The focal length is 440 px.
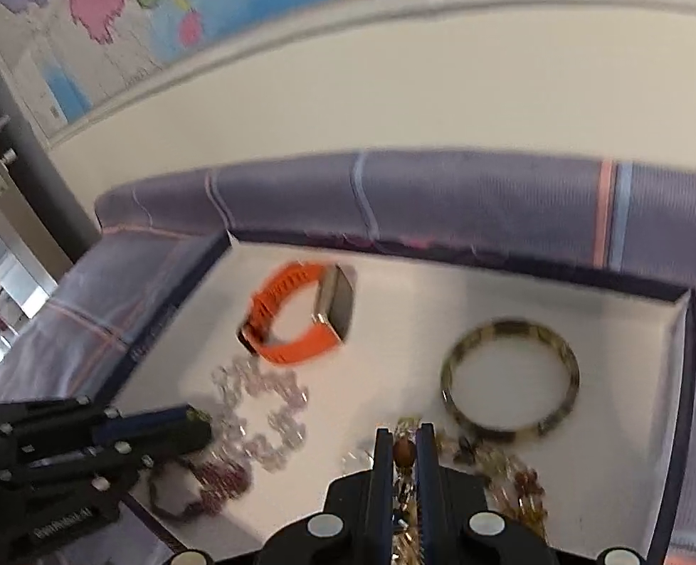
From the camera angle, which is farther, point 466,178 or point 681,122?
point 466,178

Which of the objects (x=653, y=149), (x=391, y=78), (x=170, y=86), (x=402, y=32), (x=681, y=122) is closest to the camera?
(x=681, y=122)

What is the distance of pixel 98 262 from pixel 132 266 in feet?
0.290

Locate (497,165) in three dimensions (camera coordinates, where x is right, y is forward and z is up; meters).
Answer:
(0.087, 0.243, 0.072)

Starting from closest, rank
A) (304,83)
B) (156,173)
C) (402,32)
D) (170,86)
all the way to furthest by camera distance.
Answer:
(402,32) → (304,83) → (170,86) → (156,173)

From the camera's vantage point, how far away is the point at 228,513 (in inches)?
7.19

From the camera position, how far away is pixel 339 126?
0.304 meters

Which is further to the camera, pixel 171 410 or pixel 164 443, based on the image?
pixel 171 410

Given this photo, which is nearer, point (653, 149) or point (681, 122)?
point (681, 122)

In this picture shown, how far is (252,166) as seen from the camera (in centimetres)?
36.7

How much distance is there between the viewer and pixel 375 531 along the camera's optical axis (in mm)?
70

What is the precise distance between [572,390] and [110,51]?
19.32 inches

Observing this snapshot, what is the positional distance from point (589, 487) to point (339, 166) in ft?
0.845

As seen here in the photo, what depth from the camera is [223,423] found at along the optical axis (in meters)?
0.222

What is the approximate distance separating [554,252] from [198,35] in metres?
0.312

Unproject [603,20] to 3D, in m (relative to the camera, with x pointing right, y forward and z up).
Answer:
(0.120, 0.162, 0.136)

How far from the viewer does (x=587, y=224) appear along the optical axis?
0.220 meters

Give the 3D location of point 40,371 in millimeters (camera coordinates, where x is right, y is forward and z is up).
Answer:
(-308, 348, -75)

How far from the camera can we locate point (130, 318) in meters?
0.341

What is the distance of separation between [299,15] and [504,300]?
22.1 centimetres

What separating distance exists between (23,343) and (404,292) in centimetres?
44.3

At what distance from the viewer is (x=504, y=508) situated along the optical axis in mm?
139

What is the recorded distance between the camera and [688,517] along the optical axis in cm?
10.8
